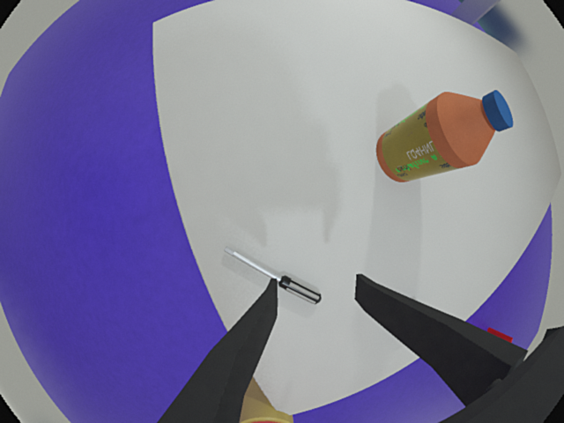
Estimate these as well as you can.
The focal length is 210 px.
Could you check which is nearer to the camera, point [137, 92] or the screwdriver @ [282, 279]? -> The screwdriver @ [282, 279].
Can you tell if the bottle @ [442, 136] is closer to the camera than point [211, 347]? True or false? -> True.
Can you tell how far point [339, 335] is from the camera? -> Around 222 millimeters.
At what distance from the camera does point [111, 215] appear? -> Around 952 millimeters.
